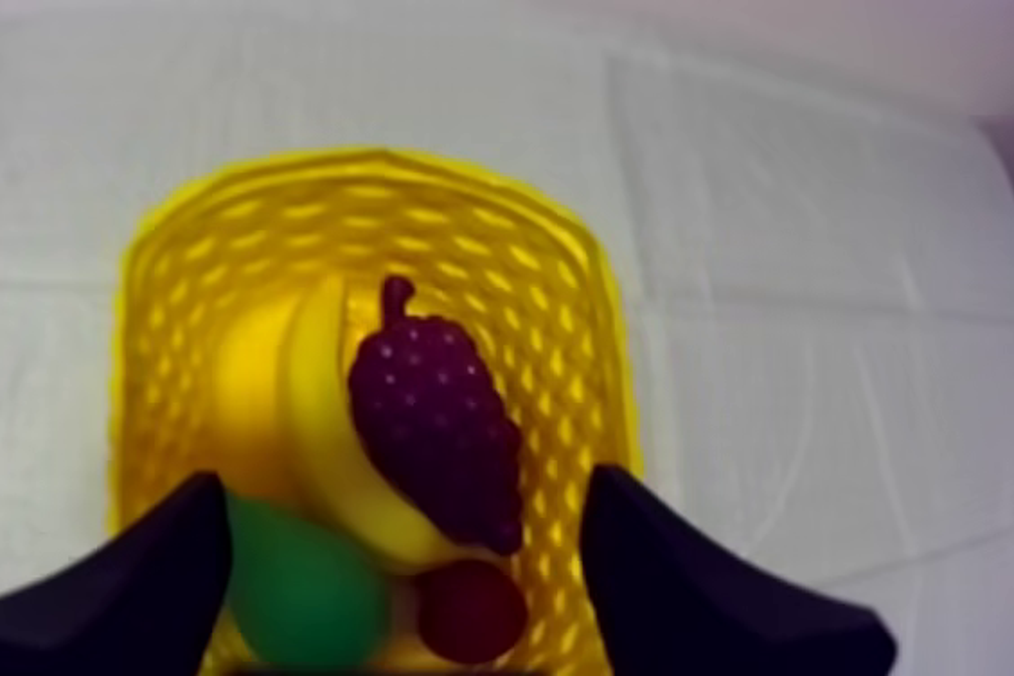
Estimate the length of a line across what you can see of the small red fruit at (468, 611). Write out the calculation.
Real span ≈ 4.4 cm
Opposite edges: (418, 616), (526, 607)
Span in pixels = √((526 - 418)² + (616 - 607)²) = 108 px
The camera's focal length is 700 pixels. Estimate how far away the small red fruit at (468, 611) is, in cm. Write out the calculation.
Distance from the camera = focal length · real span / span in pixels = 700 · 4.4 / 108 = 28.5 cm
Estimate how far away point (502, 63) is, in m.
0.41
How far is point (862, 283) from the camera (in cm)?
41.3
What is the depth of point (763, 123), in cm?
43.7
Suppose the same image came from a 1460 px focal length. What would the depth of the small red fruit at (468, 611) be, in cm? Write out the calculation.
Distance from the camera = focal length · real span / span in pixels = 1460 · 4.4 / 108 = 59.5 cm
